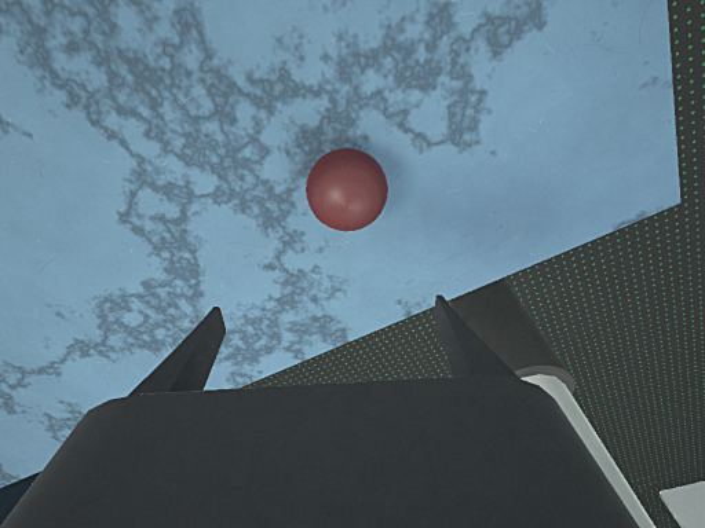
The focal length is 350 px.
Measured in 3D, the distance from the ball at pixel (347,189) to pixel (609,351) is 150 cm.
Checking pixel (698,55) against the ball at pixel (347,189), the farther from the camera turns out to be pixel (698,55).
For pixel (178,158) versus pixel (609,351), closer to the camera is pixel (178,158).
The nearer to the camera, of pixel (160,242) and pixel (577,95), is pixel (577,95).
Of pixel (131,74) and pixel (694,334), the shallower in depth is pixel (131,74).
